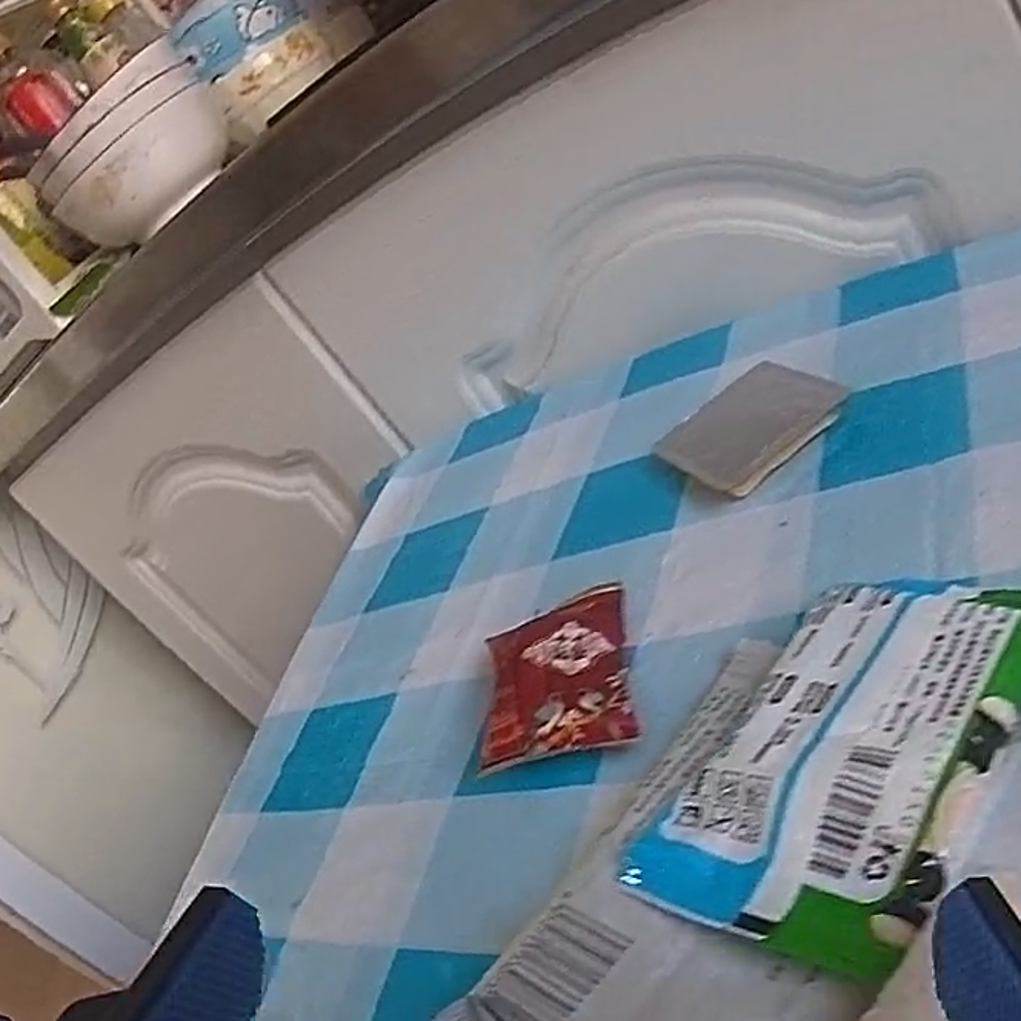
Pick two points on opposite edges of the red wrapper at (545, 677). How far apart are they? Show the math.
True size ≈ 4.3 cm
Edges: (496, 684), (627, 668)
Size in pixels = √((627 − 496)² + (684 − 668)²) = 132 px
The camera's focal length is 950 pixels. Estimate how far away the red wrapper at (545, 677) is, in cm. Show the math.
Depth = focal length × true size ÷ size in pixels = 950 × 4.3 ÷ 132 = 30.9 cm
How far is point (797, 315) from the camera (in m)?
0.409
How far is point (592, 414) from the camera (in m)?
0.449
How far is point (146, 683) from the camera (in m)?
0.885
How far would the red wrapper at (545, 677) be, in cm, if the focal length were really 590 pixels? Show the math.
Depth = focal length × true size ÷ size in pixels = 590 × 4.3 ÷ 132 = 19.2 cm
